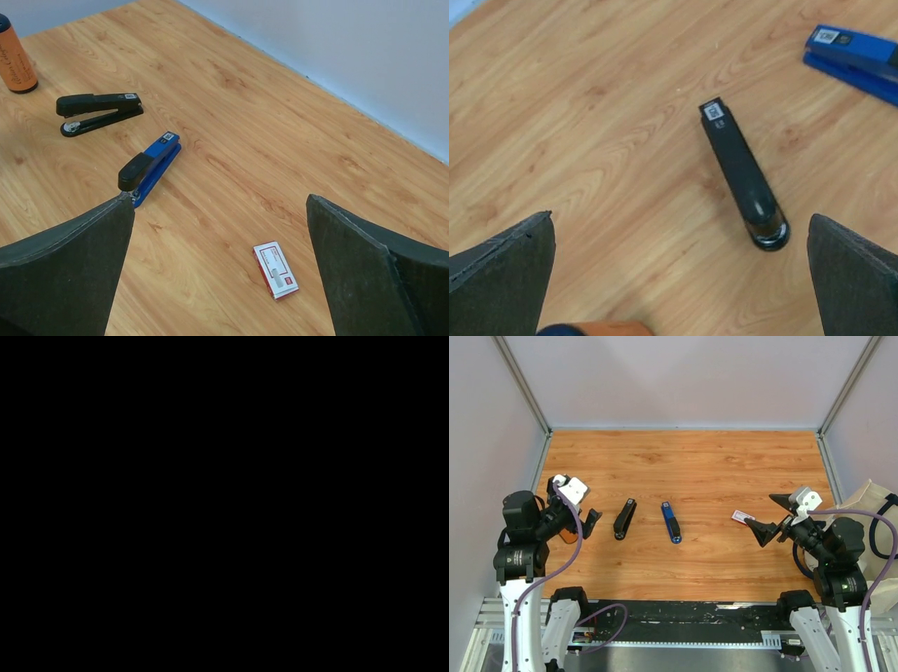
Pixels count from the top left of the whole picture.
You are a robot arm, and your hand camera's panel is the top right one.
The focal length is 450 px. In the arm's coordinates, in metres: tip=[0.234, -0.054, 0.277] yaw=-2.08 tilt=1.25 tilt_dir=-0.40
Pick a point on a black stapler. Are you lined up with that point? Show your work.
Black stapler: pixel (742, 173)
Where the gripper would land if lowered straight down: (771, 289)
Gap right in the picture ≈ -0.012 m
Gap up in the picture ≈ 0.089 m
Picture right, in the arm's axes = (cos(yaw), sin(yaw)) = (cos(-2.08), sin(-2.08)) = (-0.487, -0.873)
Picture up, in the arm's axes = (-sin(yaw), cos(yaw)) = (0.873, -0.487)
Move = gap right · picture right + gap up · picture up = -0.012 · (-0.487, -0.873) + 0.089 · (0.873, -0.487) = (0.084, -0.033) m
Target = tip + move = (0.234, -0.054) + (0.084, -0.033) = (0.318, -0.087) m
Distance to move = √(0.084² + (-0.033)²) = 0.090 m
Lined up (within 0.02 m)? 0.090 ≥ 0.02, so no
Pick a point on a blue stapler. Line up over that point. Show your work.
Blue stapler: pixel (890, 73)
Where the gripper would land if lowered straight down: (771, 289)
Gap right in the picture ≈ 0.116 m
Gap up in the picture ≈ 0.175 m
Picture right, in the arm's axes = (cos(yaw), sin(yaw)) = (cos(-2.08), sin(-2.08)) = (-0.487, -0.873)
Picture up, in the arm's axes = (-sin(yaw), cos(yaw)) = (0.873, -0.487)
Move = gap right · picture right + gap up · picture up = 0.116 · (-0.487, -0.873) + 0.175 · (0.873, -0.487) = (0.096, -0.186) m
Target = tip + move = (0.234, -0.054) + (0.096, -0.186) = (0.330, -0.240) m
Distance to move = √(0.096² + (-0.186)²) = 0.209 m
Lined up already (within 0.02 m)? 0.209 ≥ 0.02, so no
